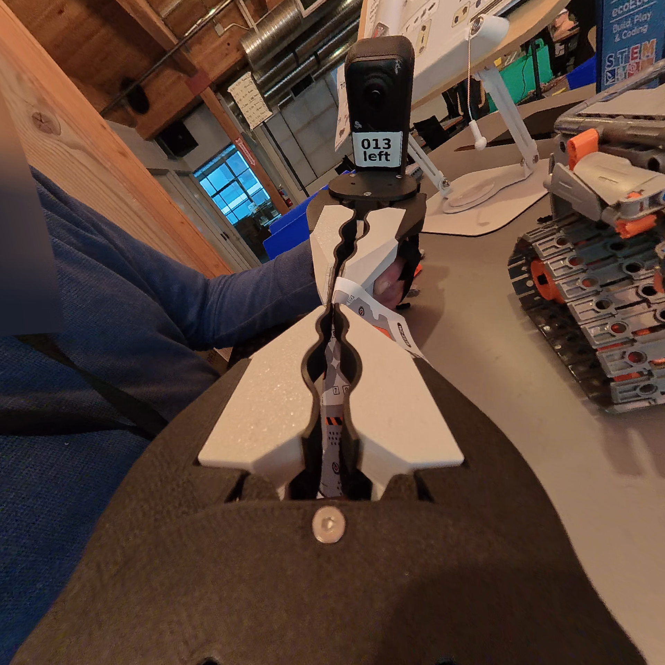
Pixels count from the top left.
If you measured straight from the point at <133, 393> to the white stand at pixel <509, 114> with a ruler, what would you get in millimetres? Reply in plain English.
=> Straight-line distance, the point at <133, 393> to the white stand at pixel <509, 114>: 479 mm.
The point at <469, 376> — depth in millimetres? Reply in plain English.
=> In this image, the depth of the point at <469, 376> is roughly 201 mm.
Which of the point at <133, 393> and the white stand at pixel <509, 114> is at the greater distance from the camera? Reply in plain English.
=> When the point at <133, 393> and the white stand at pixel <509, 114> are compared by camera distance, the farther is the white stand at pixel <509, 114>.
ok so the point at <477, 53> and the point at <620, 294>, which one is further away from the camera in this shot
Reply in plain English.
=> Comparing how far the point at <477, 53> and the point at <620, 294> are from the camera, the farther is the point at <477, 53>.
How far back from the lens is the point at <643, 185> in millimetres? Reply in plain English.
=> The estimated depth of the point at <643, 185> from the camera is 95 mm.
Find the depth of the point at <151, 146>. Answer in millimetres. Reply in plain English.
=> Judging by eye, the point at <151, 146> is 4508 mm from the camera.
